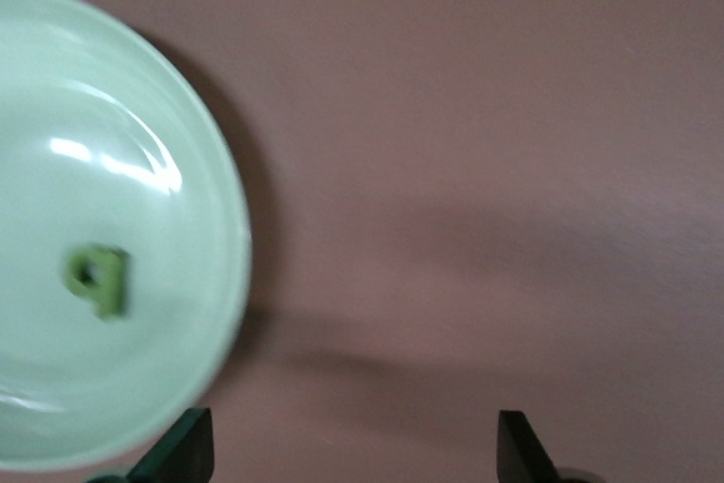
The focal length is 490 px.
(1) how about the green plate at x=56, y=137, up or down from the gripper's centerline in the gripper cam? Answer in a sentence.
Solution: From the wrist cam's viewpoint, getting the tool on the green plate at x=56, y=137 means going up.
(2) Does the green plate at x=56, y=137 sit on the left-hand side of the gripper in this picture?
Solution: Yes
(3) Project the fingertip-to-green plate at x=56, y=137 vector onto the approach axis: how long is it? Answer in a sentence.
Solution: The forward distance from the fingertips along the gripper's axis to the green plate at x=56, y=137 is 58 millimetres.
